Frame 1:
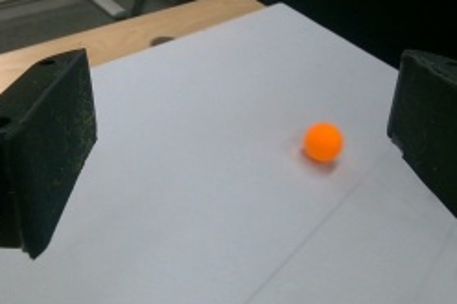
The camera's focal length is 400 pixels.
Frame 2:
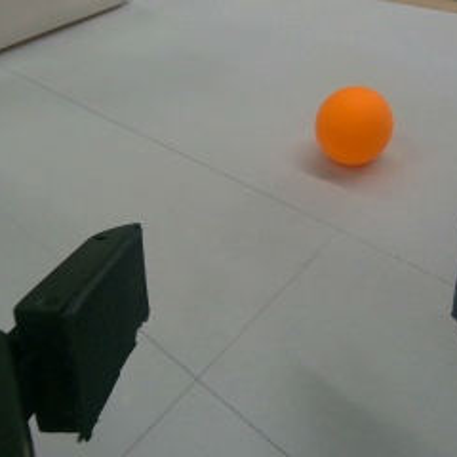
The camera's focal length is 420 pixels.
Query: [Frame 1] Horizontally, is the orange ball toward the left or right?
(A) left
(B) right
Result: (B)
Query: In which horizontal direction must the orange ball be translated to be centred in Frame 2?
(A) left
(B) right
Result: (A)
